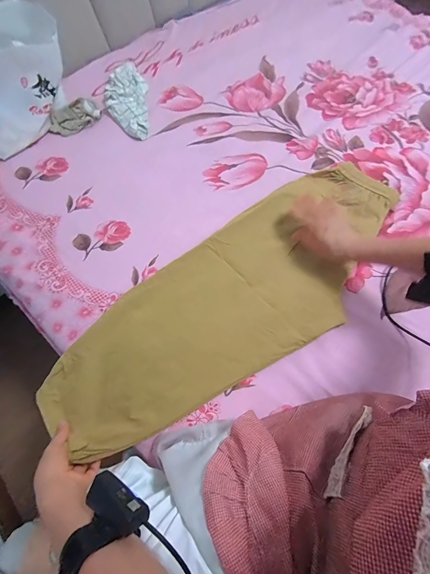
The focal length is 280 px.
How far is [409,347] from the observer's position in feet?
1.74

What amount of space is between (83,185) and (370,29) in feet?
4.19

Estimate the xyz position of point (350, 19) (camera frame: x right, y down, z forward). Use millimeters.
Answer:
(545, -1073, 1127)

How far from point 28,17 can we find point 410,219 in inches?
42.59

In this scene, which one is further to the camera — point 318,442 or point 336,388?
point 336,388

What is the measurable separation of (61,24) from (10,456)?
1.37m

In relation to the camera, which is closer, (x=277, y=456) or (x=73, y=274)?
(x=277, y=456)

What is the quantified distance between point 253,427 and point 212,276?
298 millimetres

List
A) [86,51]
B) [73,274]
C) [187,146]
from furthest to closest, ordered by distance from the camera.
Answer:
[86,51]
[187,146]
[73,274]

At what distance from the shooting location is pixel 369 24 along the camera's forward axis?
3.625 ft

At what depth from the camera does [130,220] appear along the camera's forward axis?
677 millimetres

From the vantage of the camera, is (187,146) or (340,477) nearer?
(340,477)

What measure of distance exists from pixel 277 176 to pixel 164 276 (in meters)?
0.41

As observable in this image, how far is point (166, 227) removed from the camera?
0.68 metres

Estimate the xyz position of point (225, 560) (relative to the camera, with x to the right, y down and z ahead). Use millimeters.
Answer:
(11, 299, 307)

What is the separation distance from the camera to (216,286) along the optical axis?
1.919 feet

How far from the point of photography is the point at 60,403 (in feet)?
1.69

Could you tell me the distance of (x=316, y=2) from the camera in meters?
1.17

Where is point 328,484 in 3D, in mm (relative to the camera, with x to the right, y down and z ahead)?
(137, 238, 339)

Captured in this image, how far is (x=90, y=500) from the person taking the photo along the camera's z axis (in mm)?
307

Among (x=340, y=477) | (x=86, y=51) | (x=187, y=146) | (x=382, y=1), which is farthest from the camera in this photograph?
(x=382, y=1)

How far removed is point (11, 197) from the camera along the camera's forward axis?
68.4cm

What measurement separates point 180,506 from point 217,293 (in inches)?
13.70
